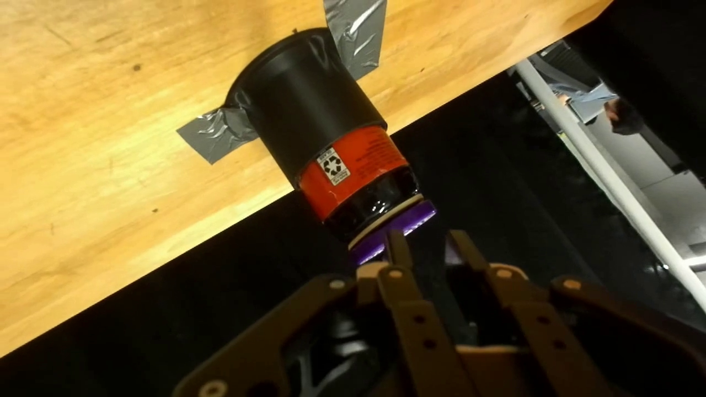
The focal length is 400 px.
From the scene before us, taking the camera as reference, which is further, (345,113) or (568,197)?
(568,197)

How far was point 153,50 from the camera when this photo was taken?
0.643 ft

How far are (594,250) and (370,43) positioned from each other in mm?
756

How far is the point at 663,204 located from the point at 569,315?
2886mm

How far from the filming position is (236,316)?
0.730 meters

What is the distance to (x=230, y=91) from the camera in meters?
0.259

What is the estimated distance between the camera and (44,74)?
0.565 feet

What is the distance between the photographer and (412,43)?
364 mm

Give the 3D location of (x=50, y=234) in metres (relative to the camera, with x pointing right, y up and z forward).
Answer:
(-0.210, -0.023, 0.279)

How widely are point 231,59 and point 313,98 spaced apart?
0.172ft

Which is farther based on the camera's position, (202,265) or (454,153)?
(454,153)

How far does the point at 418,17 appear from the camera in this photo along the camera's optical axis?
0.332 m

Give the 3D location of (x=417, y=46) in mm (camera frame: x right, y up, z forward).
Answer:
(59, 144, 376)

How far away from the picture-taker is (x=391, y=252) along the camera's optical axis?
5.81 inches

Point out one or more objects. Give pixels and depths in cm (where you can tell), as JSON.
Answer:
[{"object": "tan rubber band", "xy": [385, 218]}, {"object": "brown cup", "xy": [360, 167], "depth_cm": 24.1}, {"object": "black holder", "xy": [309, 94], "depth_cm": 24.9}]

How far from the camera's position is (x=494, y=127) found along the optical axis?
3.037 ft

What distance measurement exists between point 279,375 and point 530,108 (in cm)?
99.1

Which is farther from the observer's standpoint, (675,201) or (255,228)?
(675,201)
